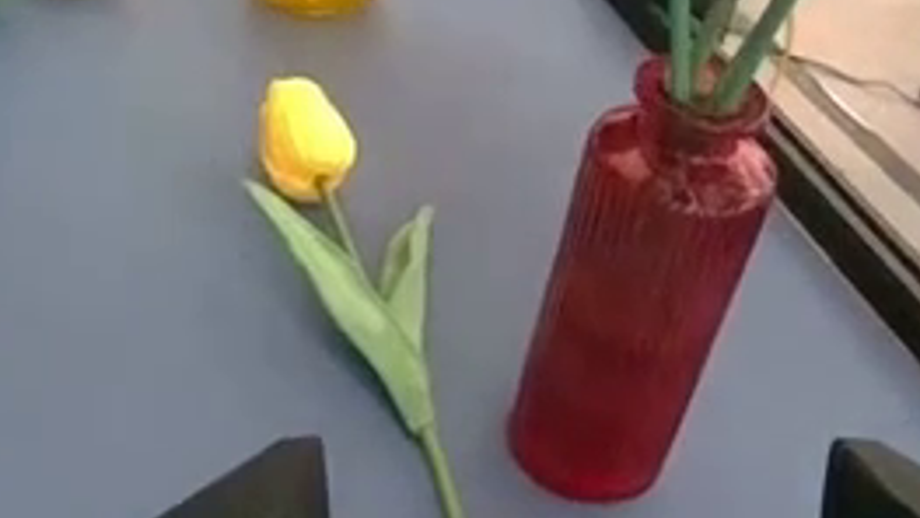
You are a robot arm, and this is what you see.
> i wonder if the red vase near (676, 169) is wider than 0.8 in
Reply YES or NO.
YES
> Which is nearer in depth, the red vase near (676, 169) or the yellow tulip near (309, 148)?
the red vase
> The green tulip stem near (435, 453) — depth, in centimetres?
35.3 cm
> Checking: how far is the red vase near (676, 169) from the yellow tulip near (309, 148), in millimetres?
176 mm
